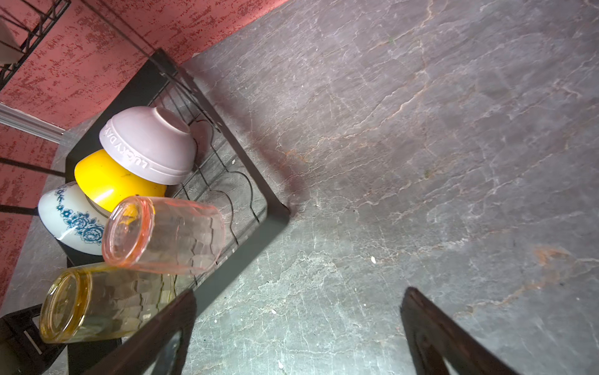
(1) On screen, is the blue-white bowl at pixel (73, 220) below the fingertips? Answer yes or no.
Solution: no
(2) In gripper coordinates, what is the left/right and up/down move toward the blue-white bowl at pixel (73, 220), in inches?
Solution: left: 9.8 inches; down: 2.2 inches
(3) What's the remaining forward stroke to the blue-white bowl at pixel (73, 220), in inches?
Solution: 5.4 inches
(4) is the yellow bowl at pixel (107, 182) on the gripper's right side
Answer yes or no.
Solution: no
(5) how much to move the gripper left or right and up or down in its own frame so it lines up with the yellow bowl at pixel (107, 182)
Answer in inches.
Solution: left: 8.7 inches; down: 1.0 inches
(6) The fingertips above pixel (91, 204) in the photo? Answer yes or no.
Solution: no
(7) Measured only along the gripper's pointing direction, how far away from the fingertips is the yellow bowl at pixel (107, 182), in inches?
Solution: 6.5 inches
